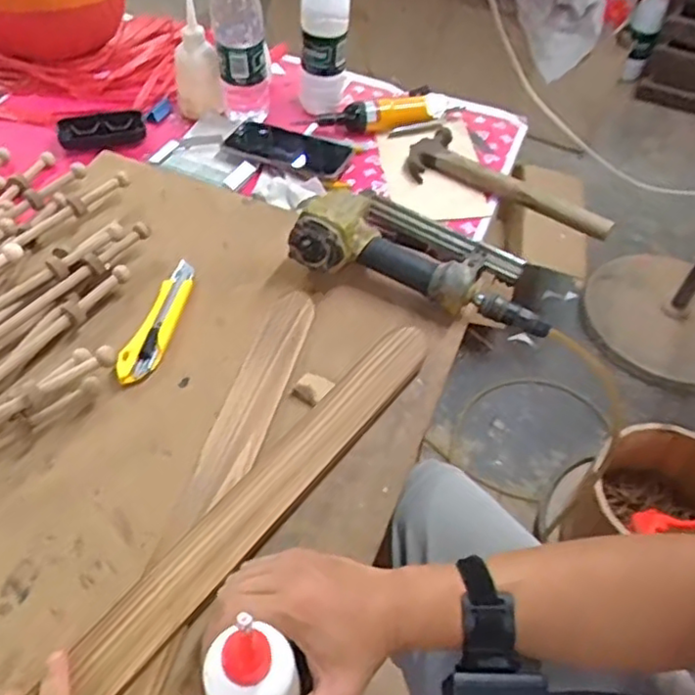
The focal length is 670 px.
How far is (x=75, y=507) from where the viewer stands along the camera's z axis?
1.808 feet

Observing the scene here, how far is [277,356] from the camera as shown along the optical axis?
2.141 ft

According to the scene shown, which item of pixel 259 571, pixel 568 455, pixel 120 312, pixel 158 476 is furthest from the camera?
pixel 568 455

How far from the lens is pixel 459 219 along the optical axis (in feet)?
2.625

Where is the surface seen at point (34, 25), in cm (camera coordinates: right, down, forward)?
(-40.9, -42.0, 87.0)

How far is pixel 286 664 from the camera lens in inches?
16.05

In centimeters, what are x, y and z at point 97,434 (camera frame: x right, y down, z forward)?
(-22.1, 7.6, 58.8)

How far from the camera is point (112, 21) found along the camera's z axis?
92.2 cm

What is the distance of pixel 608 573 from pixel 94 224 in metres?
0.618

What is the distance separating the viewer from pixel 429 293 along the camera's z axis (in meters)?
0.679

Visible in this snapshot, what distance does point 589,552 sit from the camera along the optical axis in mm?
473

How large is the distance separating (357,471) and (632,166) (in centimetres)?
149.2

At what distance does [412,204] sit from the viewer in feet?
2.772

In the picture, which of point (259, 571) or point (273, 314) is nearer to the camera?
point (259, 571)

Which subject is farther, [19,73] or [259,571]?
[19,73]

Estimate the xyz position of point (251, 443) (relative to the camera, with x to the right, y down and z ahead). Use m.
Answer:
(-0.085, 0.085, 0.584)

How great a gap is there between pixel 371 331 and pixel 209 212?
0.778 ft

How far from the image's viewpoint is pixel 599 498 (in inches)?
33.18

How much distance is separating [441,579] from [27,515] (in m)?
0.335

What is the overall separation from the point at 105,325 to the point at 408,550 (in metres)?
0.361

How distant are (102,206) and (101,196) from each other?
0.037 feet

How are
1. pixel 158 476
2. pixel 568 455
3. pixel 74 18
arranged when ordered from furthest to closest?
pixel 568 455 → pixel 74 18 → pixel 158 476
